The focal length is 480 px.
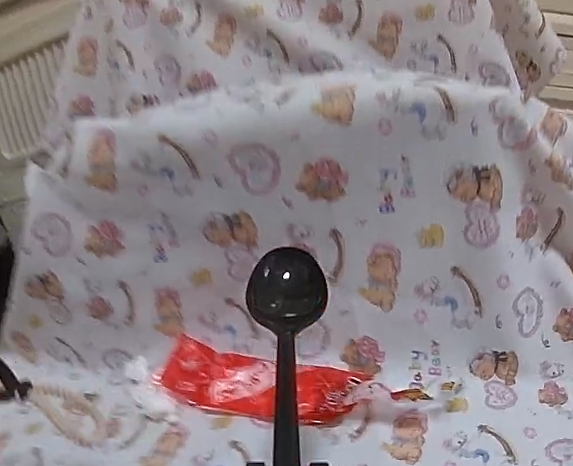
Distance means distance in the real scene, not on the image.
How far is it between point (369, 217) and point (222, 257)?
4.23 inches

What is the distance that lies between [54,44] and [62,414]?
47.8cm

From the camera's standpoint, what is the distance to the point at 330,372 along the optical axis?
1.087 feet

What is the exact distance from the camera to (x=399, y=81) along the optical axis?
299 mm

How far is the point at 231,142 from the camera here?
30.6cm

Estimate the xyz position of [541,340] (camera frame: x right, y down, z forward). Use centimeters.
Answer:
(18.7, 6.9, 30.8)

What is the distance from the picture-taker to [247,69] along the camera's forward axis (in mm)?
480

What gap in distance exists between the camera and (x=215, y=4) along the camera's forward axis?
46.1 cm

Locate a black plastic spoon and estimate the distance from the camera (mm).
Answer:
(288, 294), 170 mm

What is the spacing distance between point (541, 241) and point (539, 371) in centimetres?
9.6

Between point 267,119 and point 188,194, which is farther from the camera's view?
point 188,194

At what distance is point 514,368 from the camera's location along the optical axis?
0.310 meters

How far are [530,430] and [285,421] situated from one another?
0.220 metres

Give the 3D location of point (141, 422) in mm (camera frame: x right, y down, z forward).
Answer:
(-111, 139, 328)

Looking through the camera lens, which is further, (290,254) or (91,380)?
(91,380)

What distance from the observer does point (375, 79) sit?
0.314 m

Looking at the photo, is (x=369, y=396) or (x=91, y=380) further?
(x=91, y=380)

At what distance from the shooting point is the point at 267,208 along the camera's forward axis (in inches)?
12.70
